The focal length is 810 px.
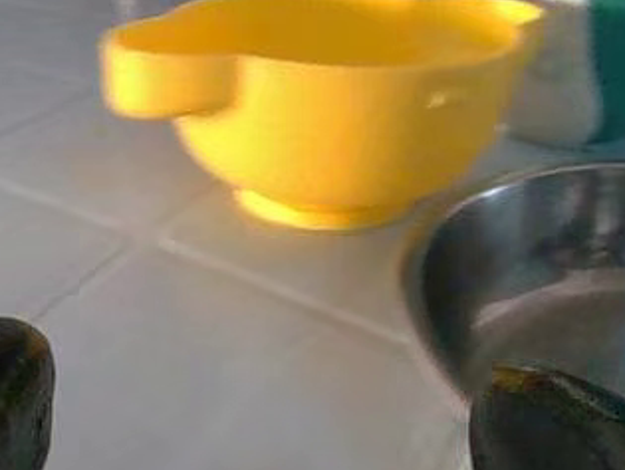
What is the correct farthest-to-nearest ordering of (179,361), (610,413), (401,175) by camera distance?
(401,175) > (179,361) > (610,413)

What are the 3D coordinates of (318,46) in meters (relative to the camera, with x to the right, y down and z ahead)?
(0.001, -0.070, 0.316)

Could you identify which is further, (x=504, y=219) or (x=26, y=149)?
(x=26, y=149)

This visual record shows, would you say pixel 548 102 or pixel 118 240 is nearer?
pixel 118 240

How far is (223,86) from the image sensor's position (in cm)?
22.9

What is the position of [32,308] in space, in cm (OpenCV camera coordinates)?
(-8.0, 2.1, 22.3)

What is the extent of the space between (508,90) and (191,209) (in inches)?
4.31

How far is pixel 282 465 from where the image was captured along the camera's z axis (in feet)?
0.567

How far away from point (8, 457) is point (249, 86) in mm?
163

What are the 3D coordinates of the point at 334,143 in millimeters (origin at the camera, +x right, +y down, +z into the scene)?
(5, -25, 234)

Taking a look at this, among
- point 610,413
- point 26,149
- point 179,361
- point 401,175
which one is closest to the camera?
point 610,413

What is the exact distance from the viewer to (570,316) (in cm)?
22.5

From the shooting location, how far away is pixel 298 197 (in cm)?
25.0

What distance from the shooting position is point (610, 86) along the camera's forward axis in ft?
1.055

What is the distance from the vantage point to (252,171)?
9.71 inches

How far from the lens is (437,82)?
0.749ft

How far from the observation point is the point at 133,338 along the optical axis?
8.37 inches

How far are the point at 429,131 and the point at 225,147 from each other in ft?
0.194

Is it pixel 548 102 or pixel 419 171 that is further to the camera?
pixel 548 102

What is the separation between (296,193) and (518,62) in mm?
78

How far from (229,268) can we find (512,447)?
0.530ft

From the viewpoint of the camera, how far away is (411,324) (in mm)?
177

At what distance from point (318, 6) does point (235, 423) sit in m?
0.183
